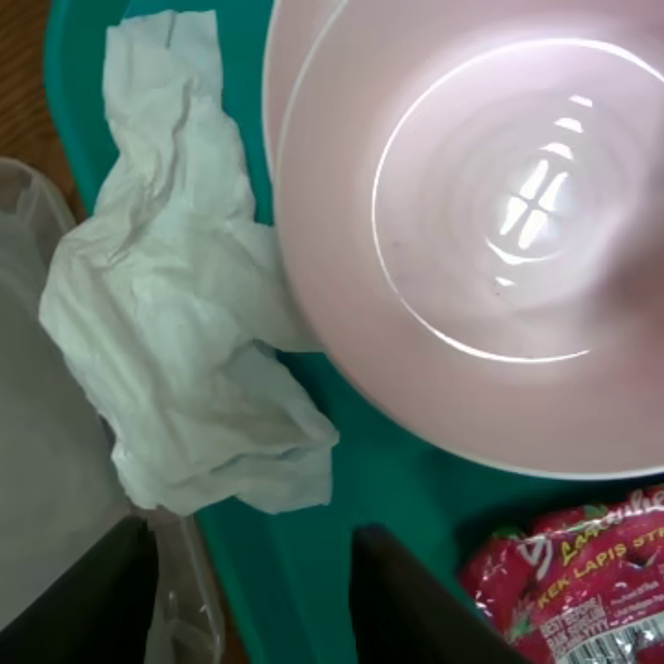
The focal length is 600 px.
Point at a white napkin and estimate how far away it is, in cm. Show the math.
Position in the image: (165, 307)
Edges: (103, 89), (228, 495)
Apparent size = √((228 - 103)² + (495 - 89)²) = 425 px
Real size ≈ 12.3 cm
Distance = focal length · real size / apparent size = 600 · 12.3 / 425 = 17.4 cm
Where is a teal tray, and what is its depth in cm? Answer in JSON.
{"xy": [414, 489], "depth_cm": 17.9}
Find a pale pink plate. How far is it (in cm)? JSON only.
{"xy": [537, 146], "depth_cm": 15.9}
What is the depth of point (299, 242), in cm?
15.4
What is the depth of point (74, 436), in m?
0.207
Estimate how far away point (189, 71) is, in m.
0.177
